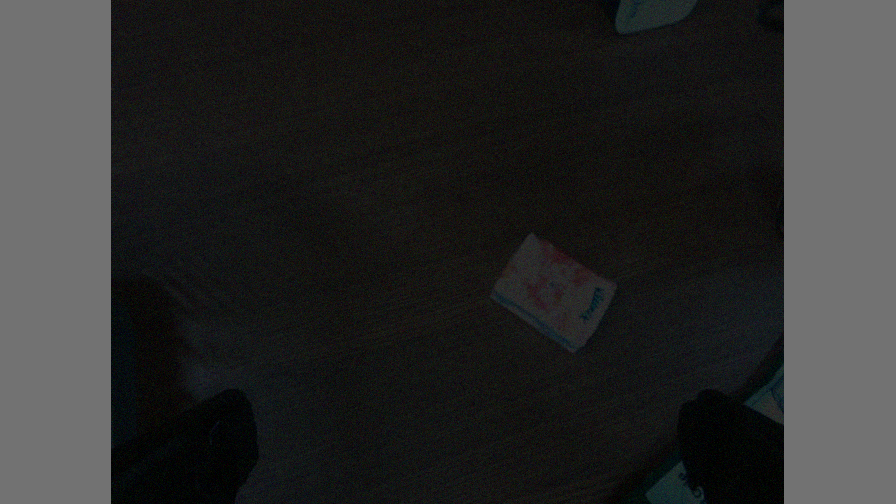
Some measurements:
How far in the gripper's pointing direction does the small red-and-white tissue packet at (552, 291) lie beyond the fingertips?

201 millimeters

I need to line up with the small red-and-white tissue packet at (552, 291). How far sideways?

right: 54 millimeters

